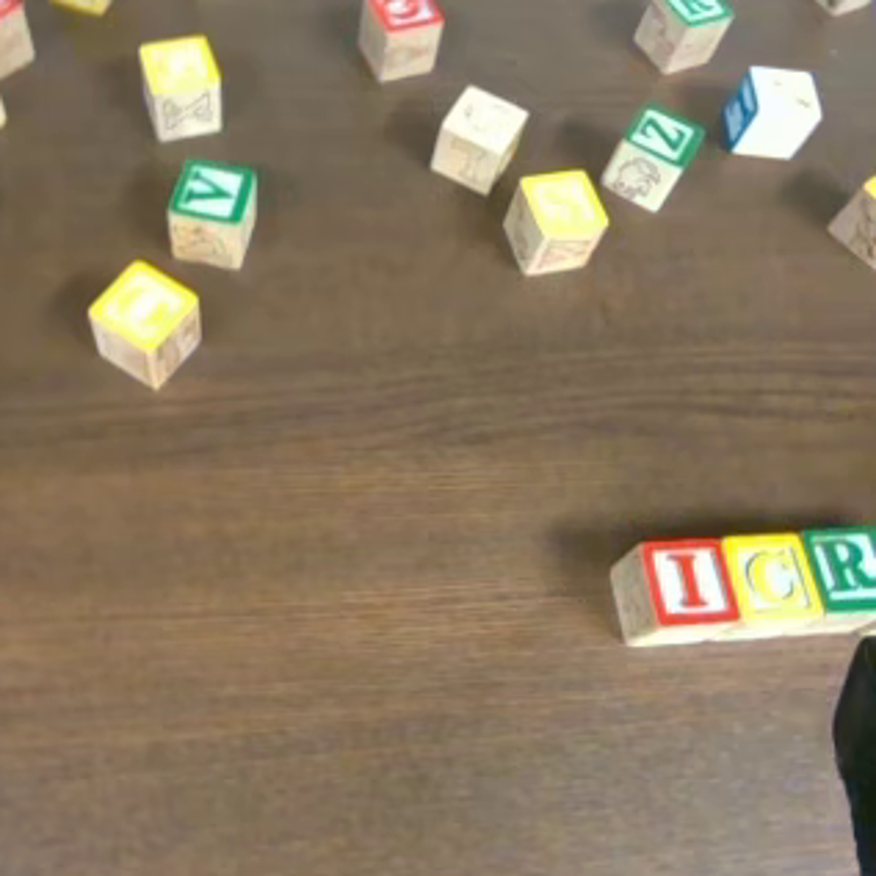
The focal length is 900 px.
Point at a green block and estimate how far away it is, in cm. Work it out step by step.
Position in the image: (661, 131)
Edges: (632, 120), (694, 151)
Span in pixels = sqrt((694 - 632)**2 + (151 - 120)**2) = 69 px
Actual span ~ 3.1 cm
Depth = focal length * actual span / span in pixels = 900 * 3.1 / 69 = 40.4 cm
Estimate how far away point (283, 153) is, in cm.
42.3
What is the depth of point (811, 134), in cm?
46.6
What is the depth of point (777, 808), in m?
0.30
